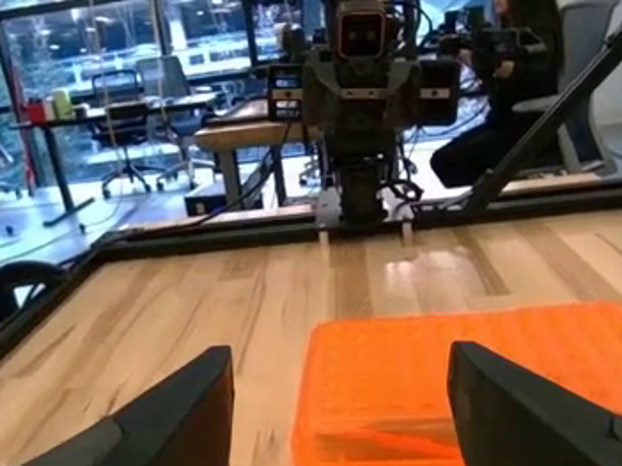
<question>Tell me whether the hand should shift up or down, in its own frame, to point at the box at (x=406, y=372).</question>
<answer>down</answer>
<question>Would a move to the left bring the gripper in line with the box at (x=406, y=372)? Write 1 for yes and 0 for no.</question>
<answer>0</answer>
